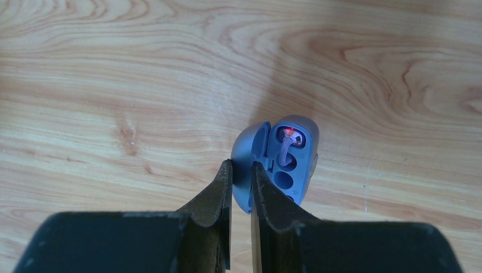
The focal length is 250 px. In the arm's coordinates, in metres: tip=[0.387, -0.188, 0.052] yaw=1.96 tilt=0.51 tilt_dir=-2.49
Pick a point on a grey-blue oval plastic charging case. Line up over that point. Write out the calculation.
Grey-blue oval plastic charging case: pixel (256, 147)
Going straight down, the gripper lands at: (250, 141)
Gap right in the picture ≈ 0.008 m
Gap up in the picture ≈ 0.016 m (as if seen from straight overhead; perspective puts the point's pixel below the landing spot)
Picture right, in the arm's axes = (cos(yaw), sin(yaw)) = (cos(1.96), sin(1.96)) = (-0.379, 0.925)
Picture up, in the arm's axes = (-sin(yaw), cos(yaw)) = (-0.925, -0.379)
Move = gap right × picture right + gap up × picture up = 0.008 × (-0.379, 0.925) + 0.016 × (-0.925, -0.379) = (-0.018, 0.001) m
Goal = tip + move = (0.387, -0.188) + (-0.018, 0.001) = (0.369, -0.187) m
Distance to move = √((-0.018)² + 0.001²) = 0.018 m
Lined up before moving (within 0.02 m)? 0.018 < 0.02, so yes
